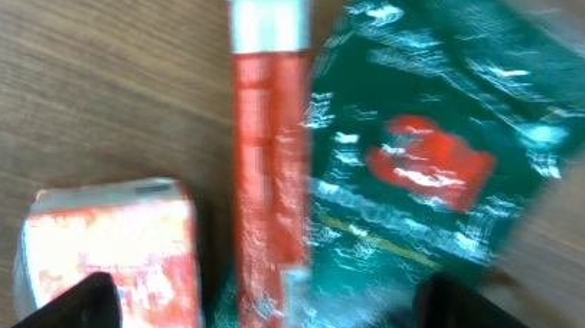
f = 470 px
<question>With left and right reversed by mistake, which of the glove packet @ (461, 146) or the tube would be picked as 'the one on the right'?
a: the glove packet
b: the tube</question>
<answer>b</answer>
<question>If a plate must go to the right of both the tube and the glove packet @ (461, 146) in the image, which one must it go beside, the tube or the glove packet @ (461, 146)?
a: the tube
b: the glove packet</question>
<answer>b</answer>
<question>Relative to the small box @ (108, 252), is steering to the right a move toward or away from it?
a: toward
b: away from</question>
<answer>b</answer>
